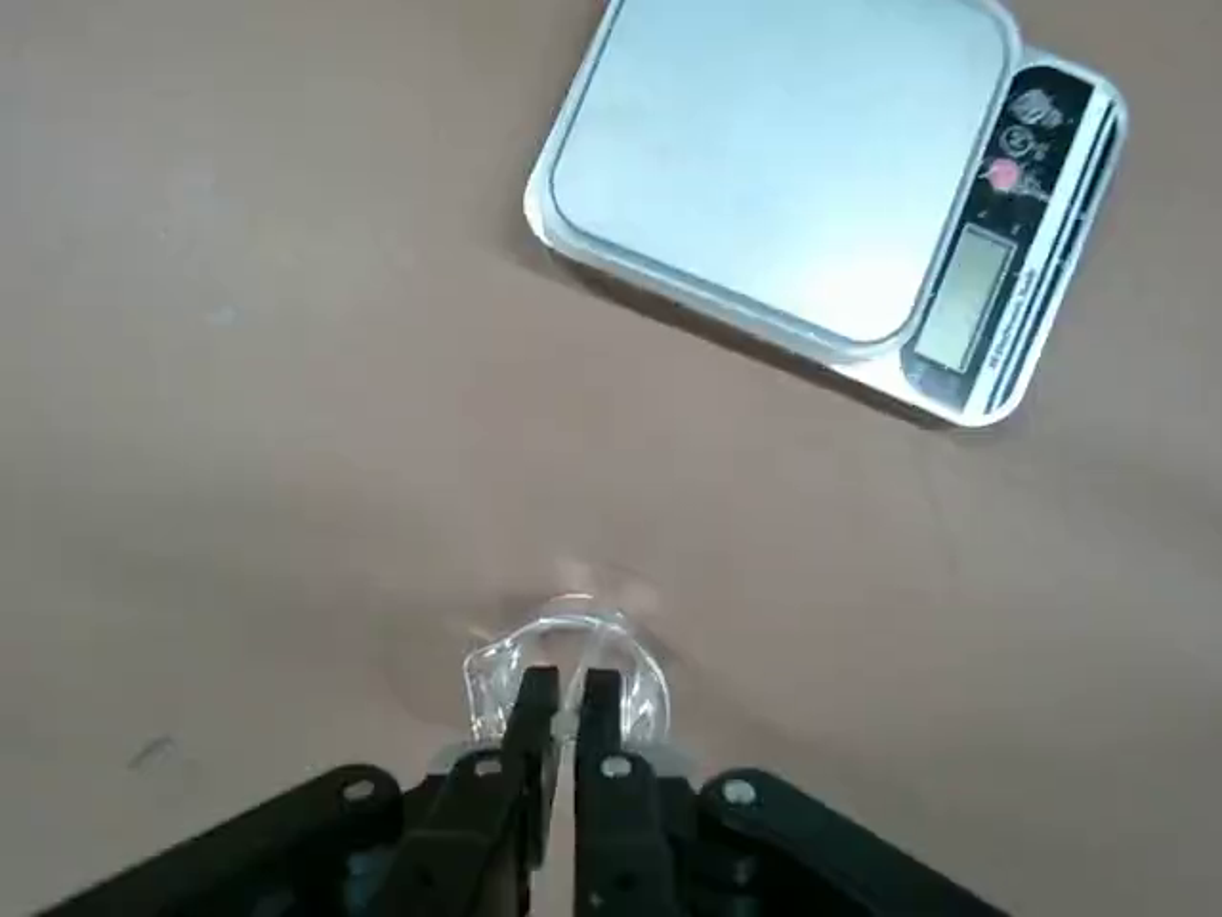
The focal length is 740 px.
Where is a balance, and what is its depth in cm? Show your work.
Pixel: (802, 182)
Edge pixels: (590, 46), (1080, 260)
Span in pixels = √((1080 - 590)² + (260 - 46)²) = 535 px
True span ≈ 20.0 cm
Depth = focal length · true span / span in pixels = 740 · 20.0 / 535 = 27.7 cm
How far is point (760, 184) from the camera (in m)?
0.263
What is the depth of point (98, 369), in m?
0.291
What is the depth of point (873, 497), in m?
0.294
